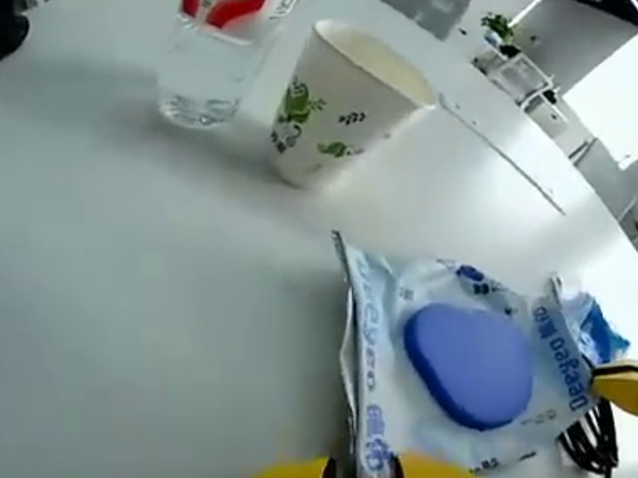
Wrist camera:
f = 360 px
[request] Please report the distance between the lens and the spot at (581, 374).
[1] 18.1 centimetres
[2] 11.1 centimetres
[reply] [1] 18.1 centimetres
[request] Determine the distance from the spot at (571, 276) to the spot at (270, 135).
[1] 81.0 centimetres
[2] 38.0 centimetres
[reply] [2] 38.0 centimetres
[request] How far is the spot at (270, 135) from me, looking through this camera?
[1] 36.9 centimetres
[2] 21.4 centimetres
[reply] [2] 21.4 centimetres
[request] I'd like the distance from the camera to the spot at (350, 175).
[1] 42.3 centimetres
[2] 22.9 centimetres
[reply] [2] 22.9 centimetres
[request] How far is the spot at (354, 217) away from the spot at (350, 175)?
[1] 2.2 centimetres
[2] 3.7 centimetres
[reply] [2] 3.7 centimetres
